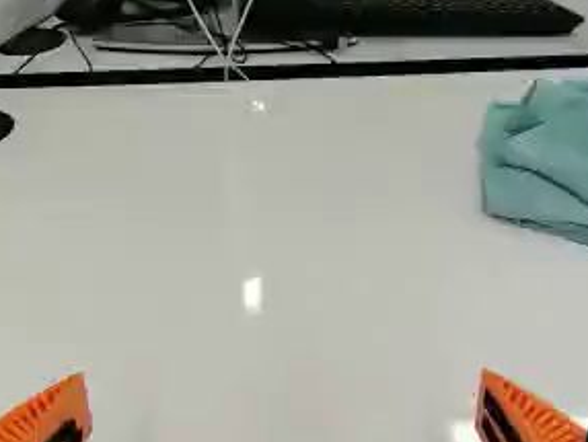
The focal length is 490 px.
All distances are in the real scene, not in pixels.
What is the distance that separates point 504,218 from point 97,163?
354 mm

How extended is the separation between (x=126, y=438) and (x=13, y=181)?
283 mm

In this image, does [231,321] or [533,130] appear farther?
[533,130]

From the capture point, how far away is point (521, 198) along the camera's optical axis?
40.4 centimetres

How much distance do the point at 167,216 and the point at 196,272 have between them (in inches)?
2.74

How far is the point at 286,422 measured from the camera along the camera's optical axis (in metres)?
0.255

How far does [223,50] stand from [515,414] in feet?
1.876

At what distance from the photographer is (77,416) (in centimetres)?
16.5

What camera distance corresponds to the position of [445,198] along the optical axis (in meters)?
0.420

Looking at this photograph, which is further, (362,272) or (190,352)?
(362,272)

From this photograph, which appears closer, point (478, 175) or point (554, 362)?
point (554, 362)

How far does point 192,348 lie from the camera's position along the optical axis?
11.48 inches

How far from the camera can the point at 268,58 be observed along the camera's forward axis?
630 millimetres

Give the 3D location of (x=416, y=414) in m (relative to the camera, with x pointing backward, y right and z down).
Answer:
(-0.261, 0.067, 0.105)

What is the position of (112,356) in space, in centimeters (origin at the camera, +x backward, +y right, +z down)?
(-28.5, -11.0, 8.2)

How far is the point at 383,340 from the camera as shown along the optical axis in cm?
30.0

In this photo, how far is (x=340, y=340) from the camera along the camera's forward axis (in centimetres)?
29.9
